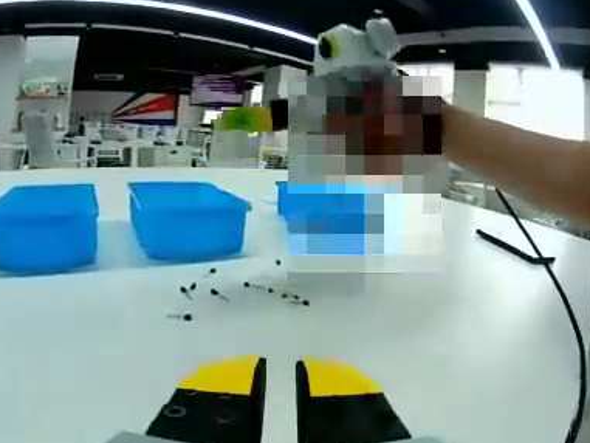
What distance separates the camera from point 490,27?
3012mm

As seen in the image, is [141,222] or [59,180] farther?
[59,180]

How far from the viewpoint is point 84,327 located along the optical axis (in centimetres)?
17.6

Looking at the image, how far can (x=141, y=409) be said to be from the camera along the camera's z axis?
0.13 m

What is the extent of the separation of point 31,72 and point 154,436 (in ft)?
14.27

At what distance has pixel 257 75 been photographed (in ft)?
16.30

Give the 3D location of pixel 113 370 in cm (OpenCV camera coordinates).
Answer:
(-9.9, 8.5, 14.7)

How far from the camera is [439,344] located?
215mm

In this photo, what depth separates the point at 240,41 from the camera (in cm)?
457.1

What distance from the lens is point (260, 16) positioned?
3674 millimetres

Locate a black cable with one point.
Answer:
[559,290]

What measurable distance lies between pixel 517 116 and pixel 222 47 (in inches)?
186.83

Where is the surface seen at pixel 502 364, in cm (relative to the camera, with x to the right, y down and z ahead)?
(15.2, 10.4, 18.5)

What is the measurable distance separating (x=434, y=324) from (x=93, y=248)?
31.5 centimetres

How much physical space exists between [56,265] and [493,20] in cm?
440.7

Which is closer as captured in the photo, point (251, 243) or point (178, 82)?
point (251, 243)

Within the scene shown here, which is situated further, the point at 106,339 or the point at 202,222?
the point at 202,222

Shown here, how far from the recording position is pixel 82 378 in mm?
133
